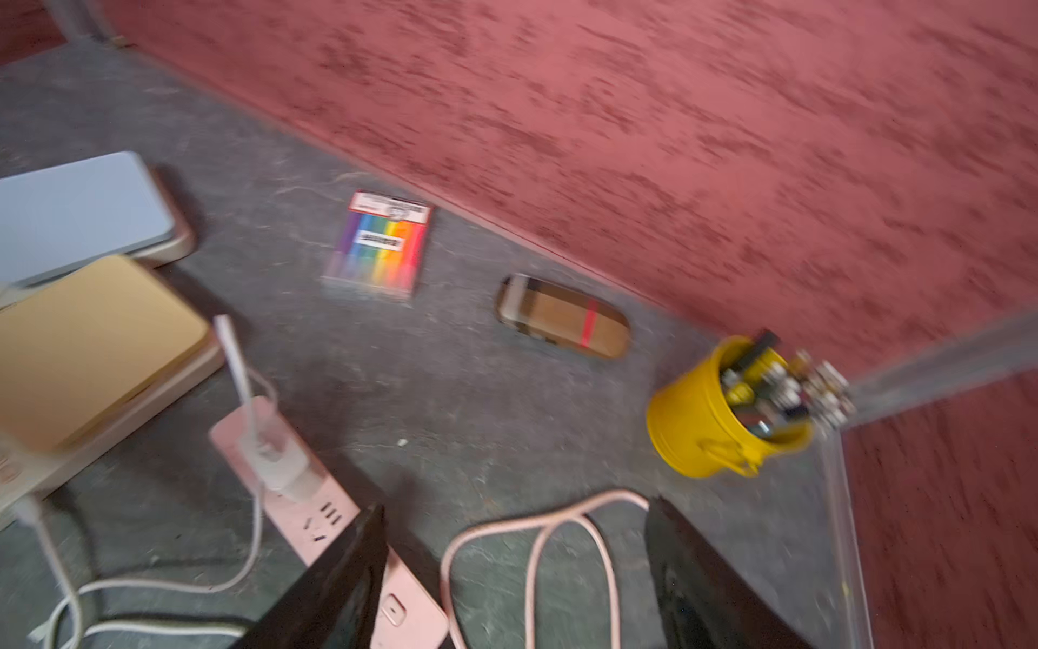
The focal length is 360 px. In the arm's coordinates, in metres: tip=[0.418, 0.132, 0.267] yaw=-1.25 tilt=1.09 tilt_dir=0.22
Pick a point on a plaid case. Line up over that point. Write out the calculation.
Plaid case: pixel (562, 317)
Where the gripper would land: (453, 572)
Error right in the picture: about 0.095 m
Error up in the picture: about 0.226 m
Picture right, in the arm's axes = (cos(yaw), sin(yaw)) = (cos(-1.25), sin(-1.25)) = (0.315, -0.949)
Picture up, in the arm's axes = (-sin(yaw), cos(yaw)) = (0.949, 0.315)
Move = error right * picture right + error up * picture up = 0.095 * (0.315, -0.949) + 0.226 * (0.949, 0.315) = (0.244, -0.019) m
Target = tip + move = (0.418, 0.132) + (0.244, -0.019) = (0.662, 0.113) m
Distance to move = sqrt(0.244^2 + (-0.019)^2) = 0.245 m
Lined up before the move (within 0.02 m)? 0.245 >= 0.02, so no
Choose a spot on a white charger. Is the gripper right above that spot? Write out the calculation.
White charger: pixel (275, 450)
Where the gripper would land: (453, 572)
Error right in the picture: about -0.123 m
Error up in the picture: about 0.054 m
Picture right, in the arm's axes = (cos(yaw), sin(yaw)) = (cos(-1.25), sin(-1.25)) = (0.315, -0.949)
Picture up, in the arm's axes = (-sin(yaw), cos(yaw)) = (0.949, 0.315)
Move = error right * picture right + error up * picture up = -0.123 * (0.315, -0.949) + 0.054 * (0.949, 0.315) = (0.013, 0.134) m
Target = tip + move = (0.418, 0.132) + (0.013, 0.134) = (0.431, 0.266) m
Distance to move = sqrt(0.013^2 + 0.134^2) = 0.135 m
Lined up (within 0.02 m)? 0.135 >= 0.02, so no
